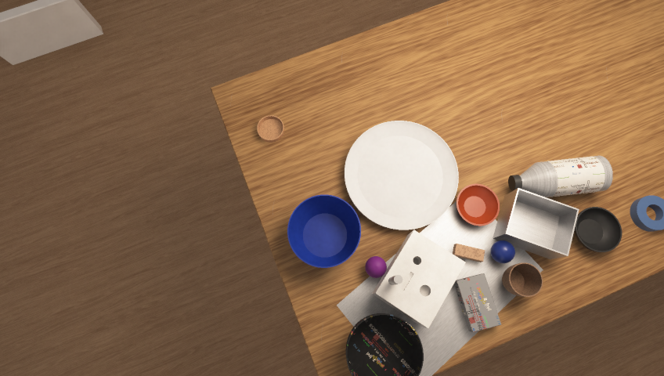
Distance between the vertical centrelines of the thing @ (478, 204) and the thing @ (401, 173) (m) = 0.157 m
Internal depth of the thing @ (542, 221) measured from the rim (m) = 0.060 m
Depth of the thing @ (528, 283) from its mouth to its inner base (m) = 0.052 m
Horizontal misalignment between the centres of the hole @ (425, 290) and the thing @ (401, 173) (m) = 0.226 m
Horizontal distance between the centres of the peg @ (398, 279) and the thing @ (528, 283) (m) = 0.236 m
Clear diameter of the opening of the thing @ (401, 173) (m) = 0.222 m
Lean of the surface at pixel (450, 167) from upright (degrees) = 60 degrees
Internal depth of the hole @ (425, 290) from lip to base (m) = 0.014 m
